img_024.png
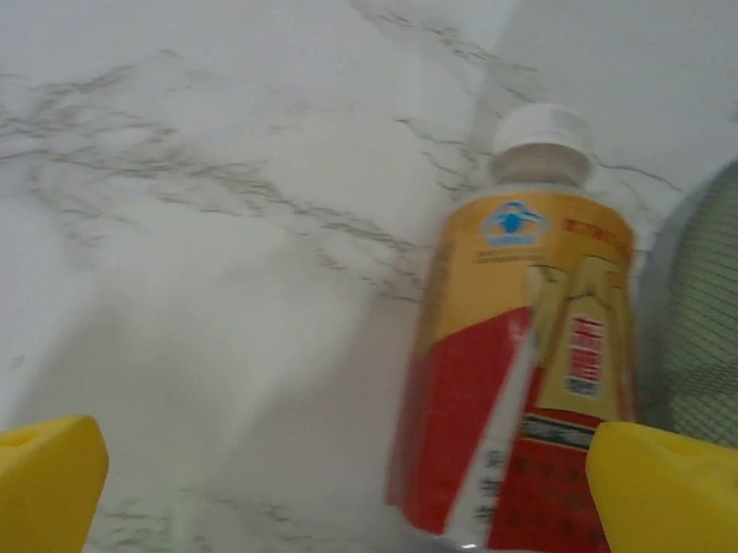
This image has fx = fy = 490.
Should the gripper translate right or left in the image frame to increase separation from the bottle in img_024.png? left
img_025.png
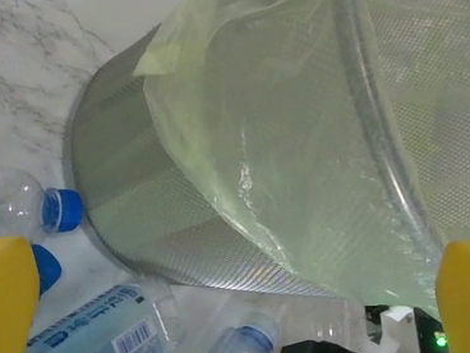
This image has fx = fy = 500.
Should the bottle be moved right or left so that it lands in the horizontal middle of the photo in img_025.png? right
